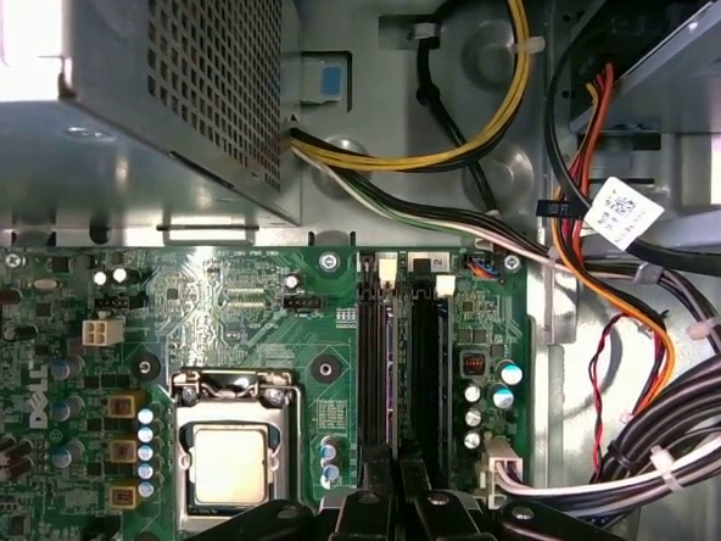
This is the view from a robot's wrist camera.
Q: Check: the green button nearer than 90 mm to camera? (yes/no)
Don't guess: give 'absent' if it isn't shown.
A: absent
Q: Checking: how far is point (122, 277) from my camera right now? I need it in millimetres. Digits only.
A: 188
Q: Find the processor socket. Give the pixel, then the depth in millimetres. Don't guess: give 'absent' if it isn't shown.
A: (230, 464), 190 mm
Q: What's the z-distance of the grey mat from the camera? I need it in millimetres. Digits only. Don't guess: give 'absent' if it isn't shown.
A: absent
